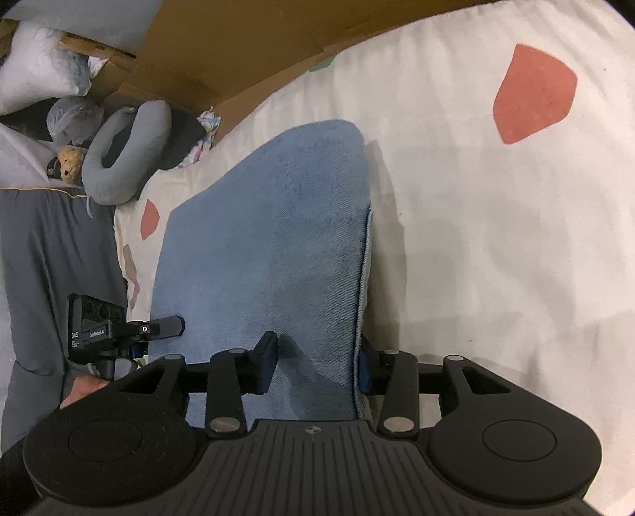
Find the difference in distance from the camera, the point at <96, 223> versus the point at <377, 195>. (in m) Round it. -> approx. 0.38 m
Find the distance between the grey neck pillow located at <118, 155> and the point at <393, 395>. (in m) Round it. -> approx. 0.68 m
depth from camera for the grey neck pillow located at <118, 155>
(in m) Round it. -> approx. 0.51 m
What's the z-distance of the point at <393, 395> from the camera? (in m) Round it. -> approx. 0.07 m
